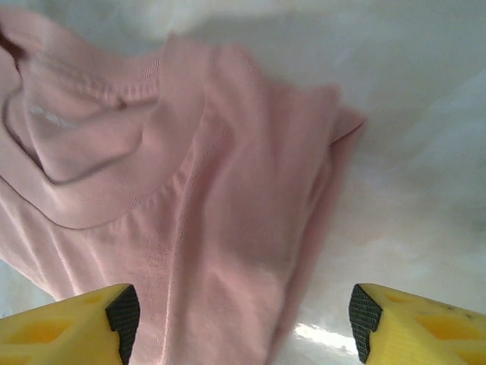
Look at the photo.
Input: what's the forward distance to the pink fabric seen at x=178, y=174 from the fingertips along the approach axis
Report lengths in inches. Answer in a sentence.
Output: Projected onto the approach axis, the distance from the fingertips to the pink fabric seen at x=178, y=174 comes to 2.8 in.
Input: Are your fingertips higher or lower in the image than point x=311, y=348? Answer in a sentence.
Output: In the image, the fingertips appear higher than point x=311, y=348.
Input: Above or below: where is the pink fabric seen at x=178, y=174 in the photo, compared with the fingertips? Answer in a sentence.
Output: In the photo, the pink fabric seen at x=178, y=174 is above the fingertips.
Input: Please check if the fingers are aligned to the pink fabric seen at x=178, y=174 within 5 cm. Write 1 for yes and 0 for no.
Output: 1
